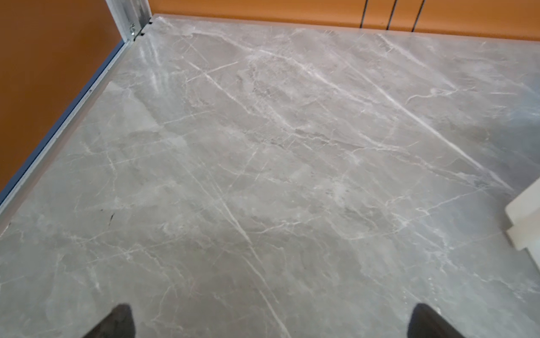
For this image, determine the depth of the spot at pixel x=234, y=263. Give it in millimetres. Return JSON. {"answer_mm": 204}
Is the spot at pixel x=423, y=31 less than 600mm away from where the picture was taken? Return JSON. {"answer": true}
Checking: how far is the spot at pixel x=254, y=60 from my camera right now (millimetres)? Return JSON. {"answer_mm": 338}
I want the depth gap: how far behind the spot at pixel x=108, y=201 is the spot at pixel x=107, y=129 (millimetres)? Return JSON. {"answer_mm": 45}
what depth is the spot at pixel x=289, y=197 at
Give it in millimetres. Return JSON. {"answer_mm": 233}
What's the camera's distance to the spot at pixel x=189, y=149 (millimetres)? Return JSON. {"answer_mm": 263}
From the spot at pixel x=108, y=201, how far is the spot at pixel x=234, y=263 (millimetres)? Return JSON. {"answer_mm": 116}
